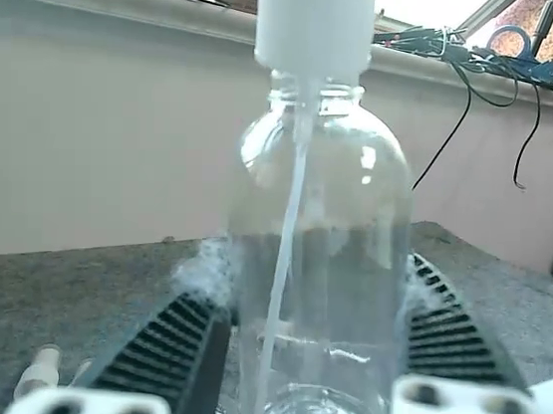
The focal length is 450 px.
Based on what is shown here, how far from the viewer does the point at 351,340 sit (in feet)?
0.373

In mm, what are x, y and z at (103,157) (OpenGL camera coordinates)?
(-177, 50, -454)

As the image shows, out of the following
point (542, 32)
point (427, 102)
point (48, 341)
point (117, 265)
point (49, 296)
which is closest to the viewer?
point (48, 341)

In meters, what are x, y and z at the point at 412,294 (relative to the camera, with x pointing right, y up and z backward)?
(0.032, -0.020, -0.107)

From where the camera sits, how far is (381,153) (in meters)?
0.104

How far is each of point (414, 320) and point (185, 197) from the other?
44.3 cm

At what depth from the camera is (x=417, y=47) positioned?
0.654m

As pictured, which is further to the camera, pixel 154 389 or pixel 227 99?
pixel 227 99

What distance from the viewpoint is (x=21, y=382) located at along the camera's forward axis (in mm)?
273

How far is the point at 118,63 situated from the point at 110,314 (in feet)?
0.777

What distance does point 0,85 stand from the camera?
38.5 cm

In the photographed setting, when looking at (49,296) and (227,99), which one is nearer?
(49,296)

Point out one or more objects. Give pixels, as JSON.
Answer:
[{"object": "clear bottle", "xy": [321, 288]}]

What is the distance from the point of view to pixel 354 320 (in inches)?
4.39

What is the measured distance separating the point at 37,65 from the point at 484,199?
2.521ft

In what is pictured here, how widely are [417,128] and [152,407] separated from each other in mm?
684

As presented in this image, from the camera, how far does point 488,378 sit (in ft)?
0.273

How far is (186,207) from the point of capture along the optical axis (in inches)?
20.68
